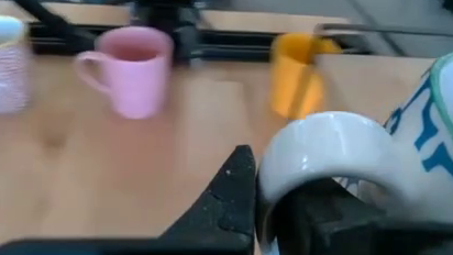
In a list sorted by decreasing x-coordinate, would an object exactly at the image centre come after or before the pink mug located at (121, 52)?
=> before
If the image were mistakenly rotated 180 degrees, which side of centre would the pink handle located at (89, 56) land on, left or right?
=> right
